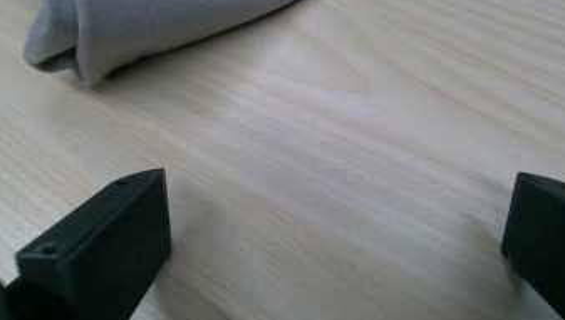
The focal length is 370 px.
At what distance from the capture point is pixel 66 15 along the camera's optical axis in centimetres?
9.6

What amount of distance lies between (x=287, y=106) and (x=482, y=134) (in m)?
0.063

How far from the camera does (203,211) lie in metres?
0.106

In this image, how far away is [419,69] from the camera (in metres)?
0.126

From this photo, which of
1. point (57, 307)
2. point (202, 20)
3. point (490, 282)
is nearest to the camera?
point (57, 307)

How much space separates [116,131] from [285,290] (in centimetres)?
7.3

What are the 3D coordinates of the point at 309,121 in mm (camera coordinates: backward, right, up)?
(-118, 9, 13)

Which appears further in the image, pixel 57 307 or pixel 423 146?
pixel 423 146

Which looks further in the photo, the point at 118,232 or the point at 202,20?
the point at 202,20

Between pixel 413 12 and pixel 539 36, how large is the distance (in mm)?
47

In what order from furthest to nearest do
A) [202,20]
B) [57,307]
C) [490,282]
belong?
[202,20] → [490,282] → [57,307]

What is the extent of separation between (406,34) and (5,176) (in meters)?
0.141

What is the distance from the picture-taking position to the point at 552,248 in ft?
0.225

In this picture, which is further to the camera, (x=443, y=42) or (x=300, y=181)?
(x=443, y=42)

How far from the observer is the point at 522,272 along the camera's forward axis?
0.083 meters

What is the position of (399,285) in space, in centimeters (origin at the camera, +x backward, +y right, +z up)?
(-9.4, 3.1, -3.3)

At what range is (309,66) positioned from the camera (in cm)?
12.9

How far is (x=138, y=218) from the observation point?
0.233 ft

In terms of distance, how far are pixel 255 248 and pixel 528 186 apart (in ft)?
0.221

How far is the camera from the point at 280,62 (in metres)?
0.130

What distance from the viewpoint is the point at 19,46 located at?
0.138 metres

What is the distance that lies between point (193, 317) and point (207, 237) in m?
0.021

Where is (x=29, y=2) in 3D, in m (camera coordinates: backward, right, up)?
(-0.149, -0.101, 0.063)
